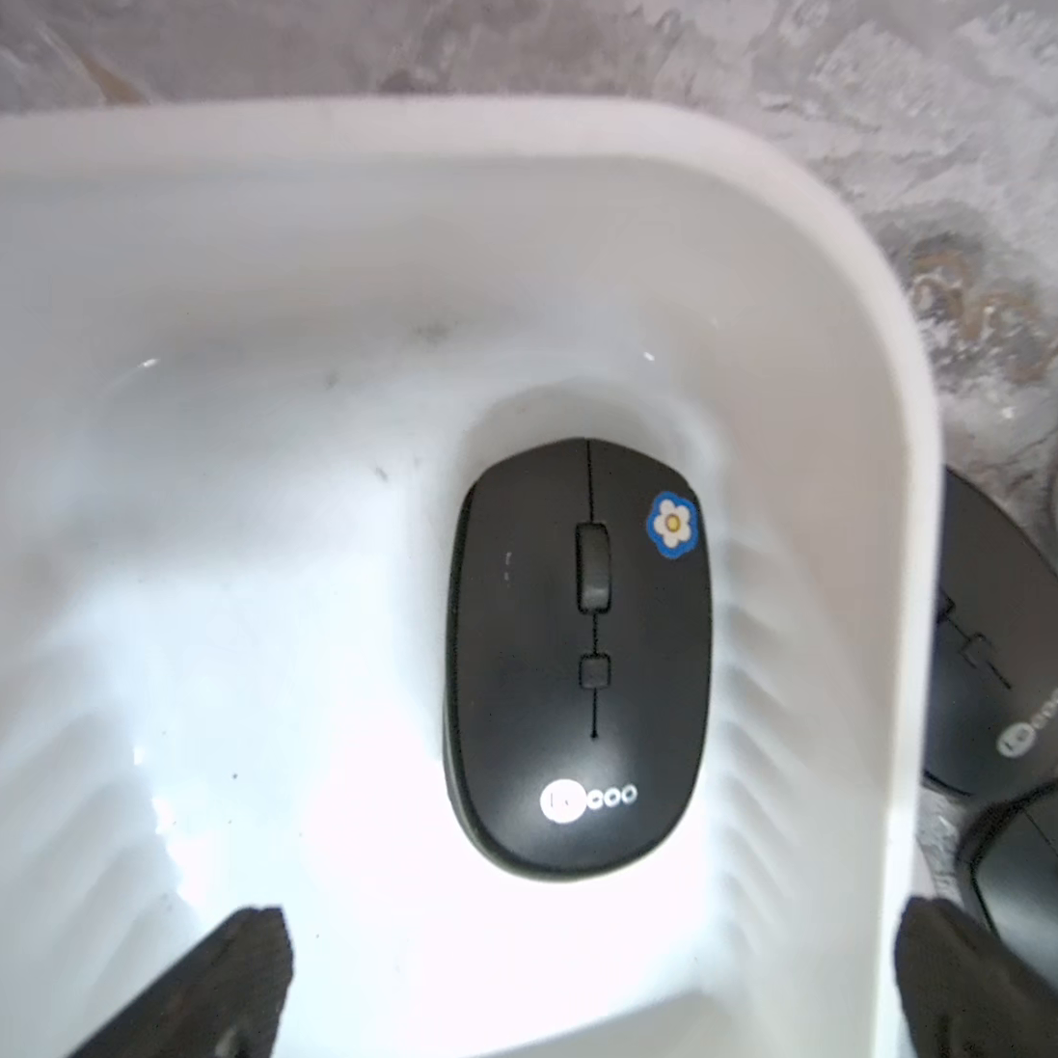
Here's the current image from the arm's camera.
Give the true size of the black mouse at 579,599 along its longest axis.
around 86 mm
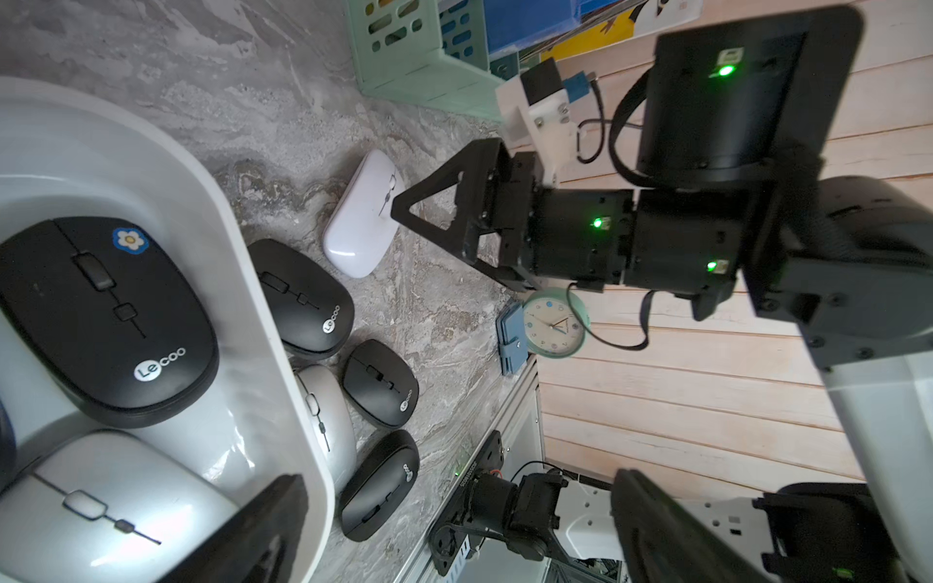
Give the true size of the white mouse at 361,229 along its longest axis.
around 104 mm
